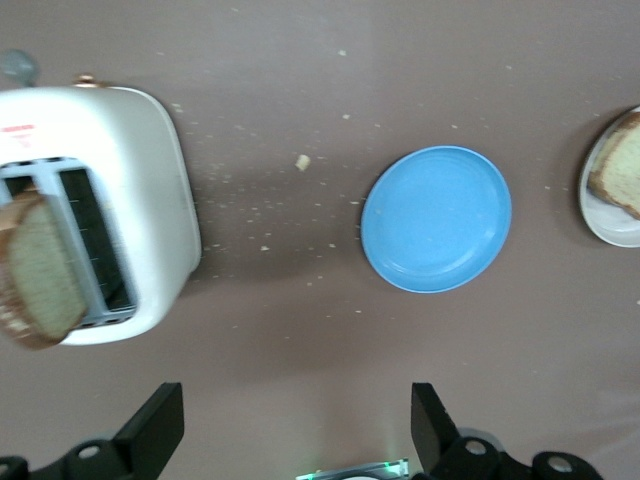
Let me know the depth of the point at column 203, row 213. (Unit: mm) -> 486 millimetres
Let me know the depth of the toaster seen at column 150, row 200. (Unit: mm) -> 340 millimetres
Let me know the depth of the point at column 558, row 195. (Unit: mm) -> 532 millimetres
